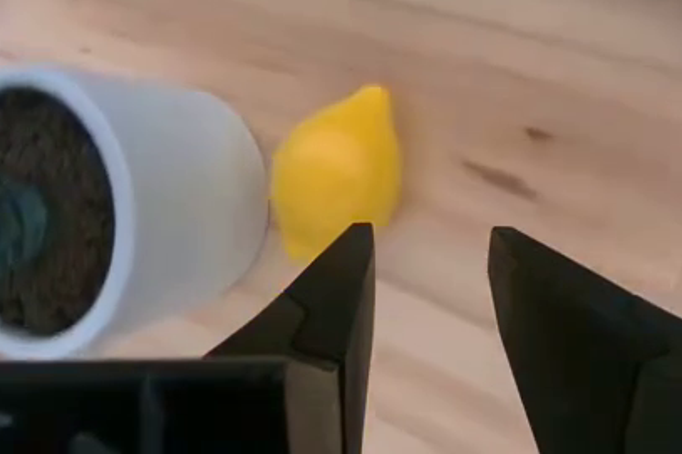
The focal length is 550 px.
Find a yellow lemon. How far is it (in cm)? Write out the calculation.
Location: (335, 173)
Edges: (271, 206), (399, 143)
Apparent span = sqrt((399 - 271)**2 + (206 - 143)**2) = 143 px
Actual span ~ 5.0 cm
Depth = focal length * actual span / apparent span = 550 * 5.0 / 143 = 19.2 cm
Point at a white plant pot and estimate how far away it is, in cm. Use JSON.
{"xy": [108, 211], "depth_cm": 16.4}
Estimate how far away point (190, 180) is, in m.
0.18
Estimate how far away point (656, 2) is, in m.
0.17
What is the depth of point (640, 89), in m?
0.17
